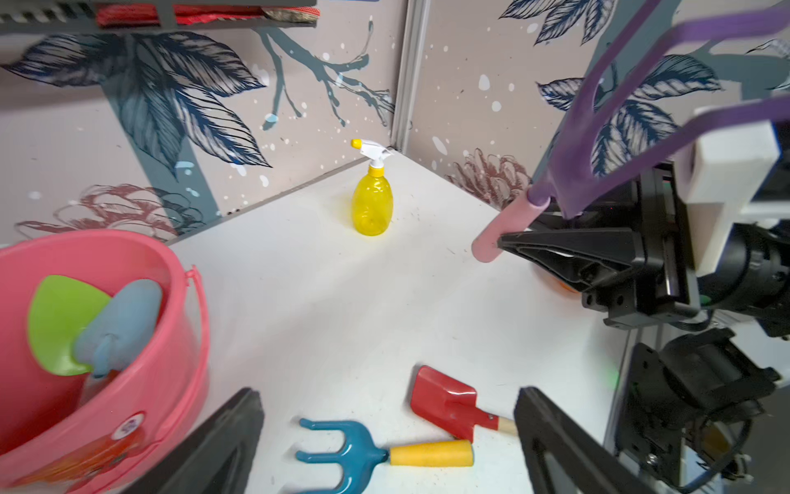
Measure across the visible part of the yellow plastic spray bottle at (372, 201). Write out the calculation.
True size ≈ 18.6 cm
Endpoints: (372, 141), (372, 236)
Apparent size = 236 − 141 = 95 px
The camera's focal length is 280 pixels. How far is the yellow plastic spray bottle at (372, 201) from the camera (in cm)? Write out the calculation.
Depth = focal length × true size ÷ apparent size = 280 × 18.6 ÷ 95 = 54.8 cm
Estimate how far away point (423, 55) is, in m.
0.77
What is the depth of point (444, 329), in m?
0.47
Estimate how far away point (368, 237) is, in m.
0.60
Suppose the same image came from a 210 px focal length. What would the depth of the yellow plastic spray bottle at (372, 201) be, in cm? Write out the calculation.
Depth = focal length × true size ÷ apparent size = 210 × 18.6 ÷ 95 = 41.1 cm
